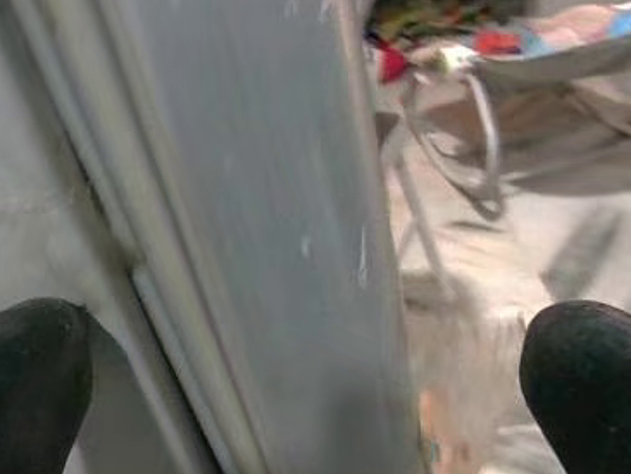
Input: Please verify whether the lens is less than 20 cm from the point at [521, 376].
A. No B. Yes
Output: B
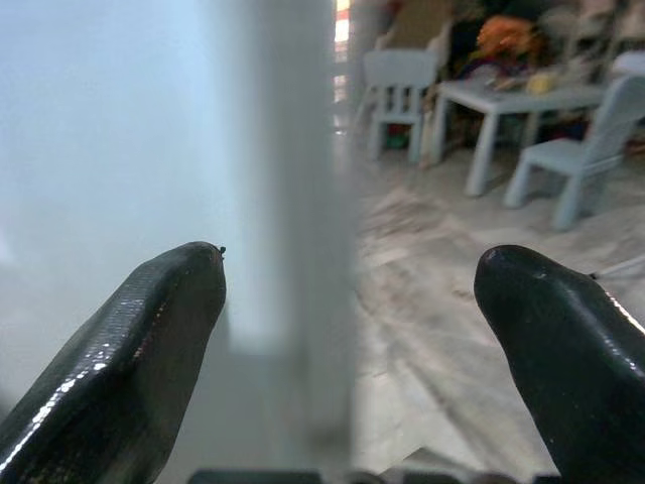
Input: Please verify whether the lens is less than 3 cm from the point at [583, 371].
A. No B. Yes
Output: A
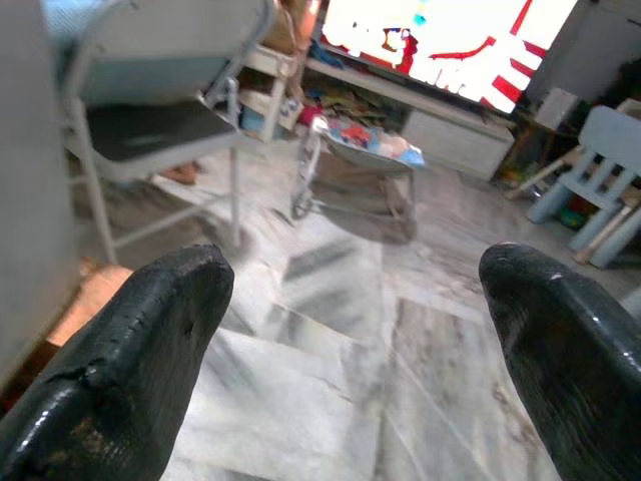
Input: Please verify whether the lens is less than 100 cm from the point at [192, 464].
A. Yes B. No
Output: A
